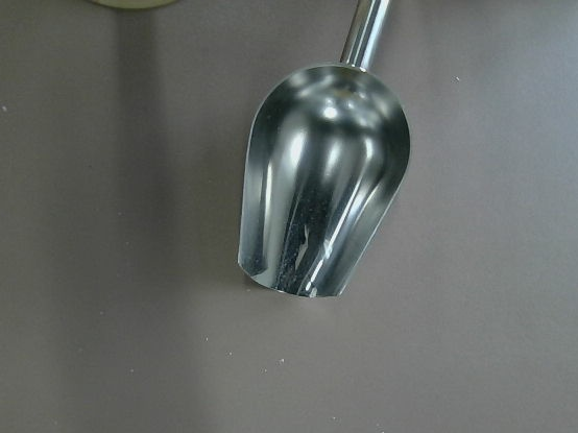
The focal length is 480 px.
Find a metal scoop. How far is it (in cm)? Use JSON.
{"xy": [329, 150], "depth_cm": 29.8}
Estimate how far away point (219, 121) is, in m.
0.320
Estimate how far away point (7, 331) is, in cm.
31.8
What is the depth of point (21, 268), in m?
0.316
